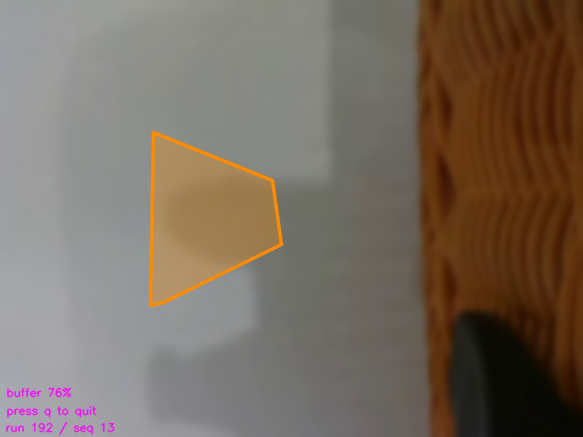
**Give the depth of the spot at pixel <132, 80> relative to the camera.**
0.257 m

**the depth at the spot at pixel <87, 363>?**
0.247 m

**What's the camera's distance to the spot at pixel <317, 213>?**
0.255 m

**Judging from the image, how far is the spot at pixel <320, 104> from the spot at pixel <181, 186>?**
0.074 m

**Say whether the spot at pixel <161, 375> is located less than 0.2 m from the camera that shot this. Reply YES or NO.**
NO

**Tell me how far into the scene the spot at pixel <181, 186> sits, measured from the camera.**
0.254 m

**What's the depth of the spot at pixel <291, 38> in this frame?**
0.261 m

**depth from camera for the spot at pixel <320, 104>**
0.260 m

